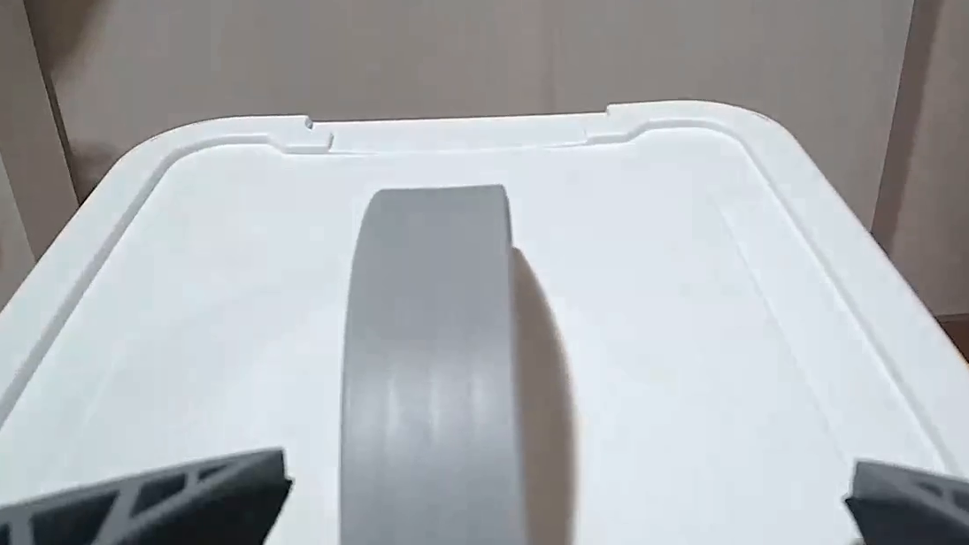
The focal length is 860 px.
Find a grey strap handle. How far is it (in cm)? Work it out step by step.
Position in the image: (428, 415)
Endpoints: (339, 480), (523, 472)
Size in the image = √((523 - 339)² + (480 - 472)²) = 184 px
Real size ≈ 2.4 cm
Depth = focal length × real size / size in the image = 860 × 2.4 / 184 = 11.2 cm
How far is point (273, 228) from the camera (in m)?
0.234
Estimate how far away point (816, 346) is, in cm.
19.4
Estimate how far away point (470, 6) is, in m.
1.300
